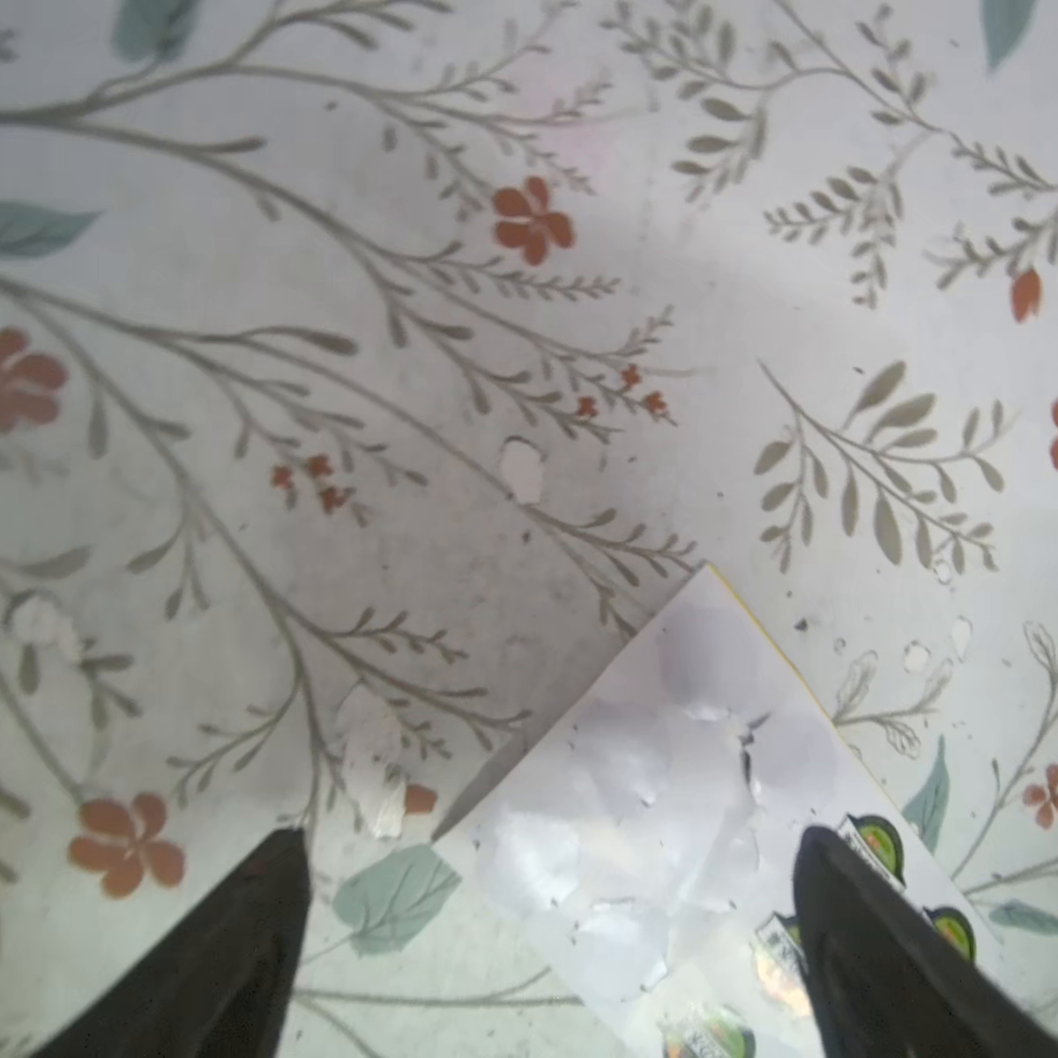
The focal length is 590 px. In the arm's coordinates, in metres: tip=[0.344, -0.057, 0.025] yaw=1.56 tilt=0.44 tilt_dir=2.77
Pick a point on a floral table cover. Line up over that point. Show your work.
Floral table cover: pixel (303, 339)
Where the gripper would land: (549, 791)
Gap right in the picture ≈ -0.043 m
Gap up in the picture ≈ 0.080 m
Picture right, in the arm's axes = (cos(yaw), sin(yaw)) = (cos(1.56), sin(1.56)) = (0.011, 1.000)
Picture up, in the arm's axes = (-sin(yaw), cos(yaw)) = (-1.000, 0.011)
Move = gap right × picture right + gap up × picture up = -0.043 × (0.011, 1.000) + 0.080 × (-1.000, 0.011) = (-0.080, -0.042) m
Target = tip + move = (0.344, -0.057) + (-0.080, -0.042) = (0.264, -0.099) m
Length of the move = √((-0.080)² + (-0.042)²) = 0.090 m
Lined up before the move (within 0.02 m)? 0.090 ≥ 0.02, so no
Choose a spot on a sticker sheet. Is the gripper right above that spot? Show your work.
Sticker sheet: pixel (633, 843)
Where the gripper would land: (549, 791)
Gap right in the picture ≈ 0.017 m
Gap up in the picture ≈ -0.012 m
Picture right, in the arm's axes = (cos(yaw), sin(yaw)) = (cos(1.56), sin(1.56)) = (0.011, 1.000)
Picture up, in the arm's axes = (-sin(yaw), cos(yaw)) = (-1.000, 0.011)
Move = gap right × picture right + gap up × picture up = 0.017 × (0.011, 1.000) + (-0.012) × (-1.000, 0.011) = (0.012, 0.017) m
Target = tip + move = (0.344, -0.057) + (0.012, 0.017) = (0.356, -0.040) m
Length of the move = √(0.012² + 0.017²) = 0.021 m
Lined up (within 0.02 m)? 0.021 ≥ 0.02, so no
